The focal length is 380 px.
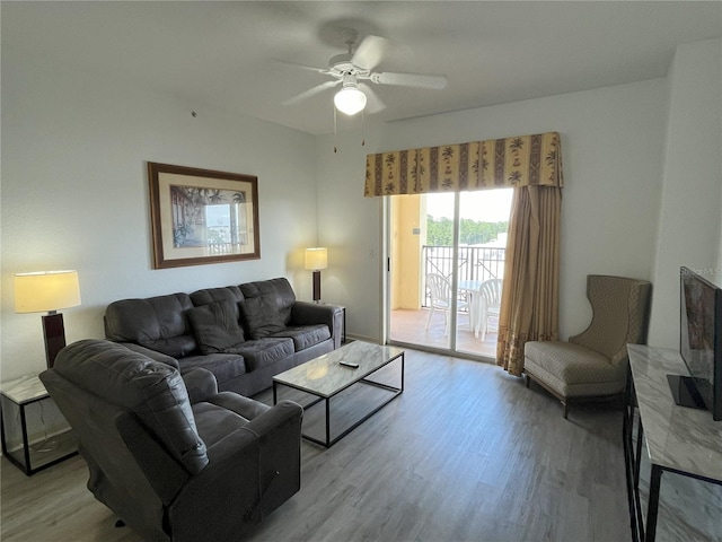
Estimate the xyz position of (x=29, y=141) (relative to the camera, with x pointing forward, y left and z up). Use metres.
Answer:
(2.56, 2.24, 0.87)

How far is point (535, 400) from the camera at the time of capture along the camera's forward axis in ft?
10.5

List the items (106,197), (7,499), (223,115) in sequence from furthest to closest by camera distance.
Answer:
1. (223,115)
2. (106,197)
3. (7,499)

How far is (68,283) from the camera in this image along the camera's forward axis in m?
2.44

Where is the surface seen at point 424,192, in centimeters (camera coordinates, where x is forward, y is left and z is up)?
(413, -70, 86)

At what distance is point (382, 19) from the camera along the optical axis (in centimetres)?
212

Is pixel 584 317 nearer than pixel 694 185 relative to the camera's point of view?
No

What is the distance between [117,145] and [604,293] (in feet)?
13.9

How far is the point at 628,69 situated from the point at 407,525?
3.42 metres

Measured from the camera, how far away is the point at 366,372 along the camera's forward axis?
2855mm

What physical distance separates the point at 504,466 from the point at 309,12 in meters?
2.87

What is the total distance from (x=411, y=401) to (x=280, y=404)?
155 centimetres

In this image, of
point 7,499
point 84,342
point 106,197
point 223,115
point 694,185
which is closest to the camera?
point 84,342

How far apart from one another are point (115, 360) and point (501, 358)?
11.1ft

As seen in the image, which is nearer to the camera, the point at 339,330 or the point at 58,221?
the point at 58,221

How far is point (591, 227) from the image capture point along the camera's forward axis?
11.1 feet

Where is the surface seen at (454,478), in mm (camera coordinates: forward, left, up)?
(2246, -554, -1232)

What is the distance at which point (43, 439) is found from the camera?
2.65 m

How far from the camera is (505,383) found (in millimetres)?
3562

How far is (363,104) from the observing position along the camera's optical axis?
2.39 metres

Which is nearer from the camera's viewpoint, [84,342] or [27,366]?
[84,342]

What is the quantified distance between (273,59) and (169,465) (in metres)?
2.31

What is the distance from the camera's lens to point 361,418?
291cm
